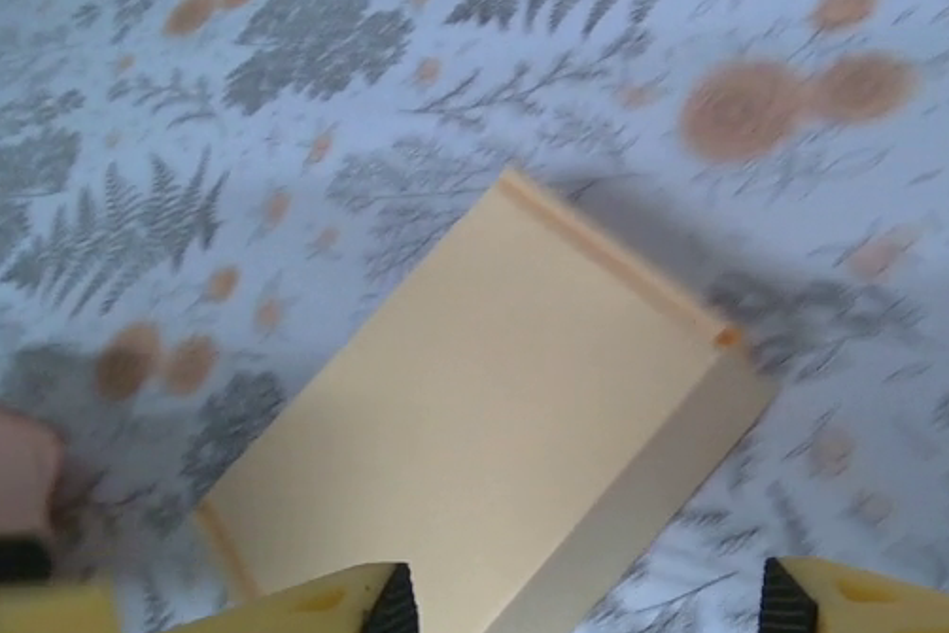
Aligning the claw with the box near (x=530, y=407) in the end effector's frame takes 1.4 cm to the left and 3.7 cm down.
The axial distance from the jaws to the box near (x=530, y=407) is 10.2 cm.
